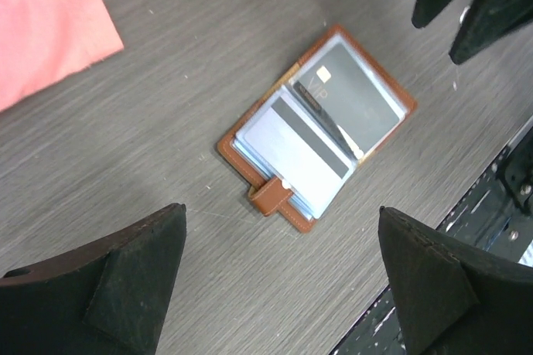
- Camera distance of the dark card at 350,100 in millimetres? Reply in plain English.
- The range from the camera to the dark card at 350,100 is 280 millimeters.
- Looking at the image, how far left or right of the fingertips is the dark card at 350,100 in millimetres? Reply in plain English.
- Lining my fingers up with the dark card at 350,100 takes a sideways move of 56 millimeters right.
